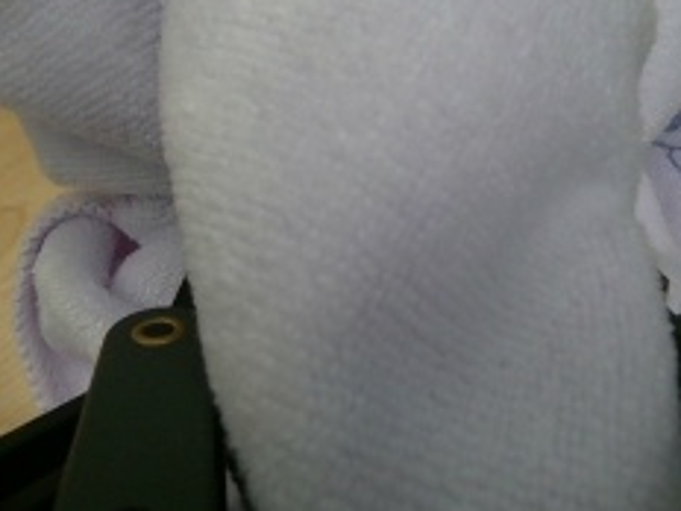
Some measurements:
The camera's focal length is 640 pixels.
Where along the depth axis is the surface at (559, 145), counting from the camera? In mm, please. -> Its depth is about 71mm.
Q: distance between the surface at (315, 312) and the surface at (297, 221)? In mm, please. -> Somewhere around 9mm.
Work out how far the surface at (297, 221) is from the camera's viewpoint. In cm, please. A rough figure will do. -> That's 6cm.
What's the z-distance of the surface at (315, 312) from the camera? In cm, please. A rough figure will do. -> About 6cm.
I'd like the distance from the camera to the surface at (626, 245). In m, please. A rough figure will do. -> I'd estimate 0.07m.
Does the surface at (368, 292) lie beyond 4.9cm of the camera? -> Yep
